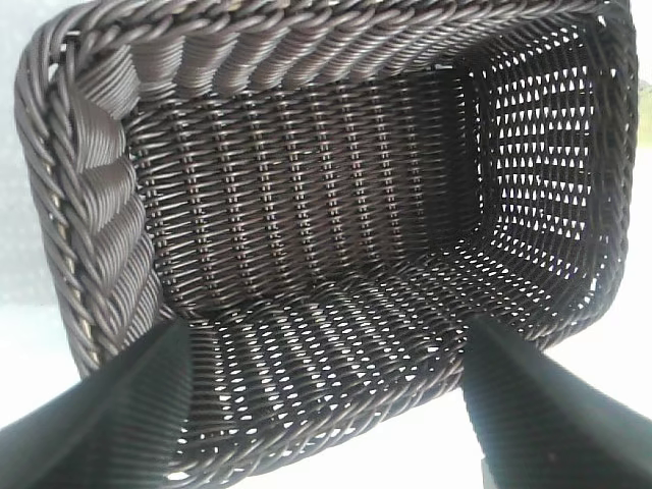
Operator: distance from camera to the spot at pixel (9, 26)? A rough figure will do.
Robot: 0.24 metres
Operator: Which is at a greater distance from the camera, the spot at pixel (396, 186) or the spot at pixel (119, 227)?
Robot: The spot at pixel (396, 186)
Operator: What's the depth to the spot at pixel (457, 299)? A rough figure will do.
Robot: 0.32 metres
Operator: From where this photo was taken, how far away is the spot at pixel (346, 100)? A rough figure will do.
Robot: 0.31 metres
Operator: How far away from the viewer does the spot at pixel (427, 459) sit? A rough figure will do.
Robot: 0.40 metres
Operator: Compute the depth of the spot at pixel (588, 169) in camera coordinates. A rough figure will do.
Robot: 0.30 metres
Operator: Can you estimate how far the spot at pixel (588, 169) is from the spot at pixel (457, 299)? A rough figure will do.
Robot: 0.10 metres
